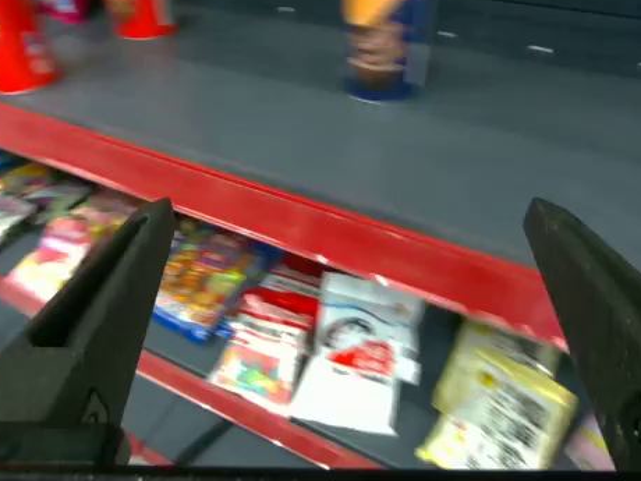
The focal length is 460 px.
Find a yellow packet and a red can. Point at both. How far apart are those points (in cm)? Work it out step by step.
Yellow packet: pixel (500, 432), depth ≈ 60.1 cm
Red can: pixel (141, 14), depth ≈ 50.8 cm
Difference across the image ≈ 66.5 cm
Depth difference = 60.1 - 50.8 = 9.3 cm
Distance = sqrt(difference across the image^2 + depth difference^2) = sqrt(66.5^2 + 9.3^2) = 67.1 cm
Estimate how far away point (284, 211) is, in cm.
32.2
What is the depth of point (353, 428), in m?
0.622
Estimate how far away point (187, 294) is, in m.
0.743
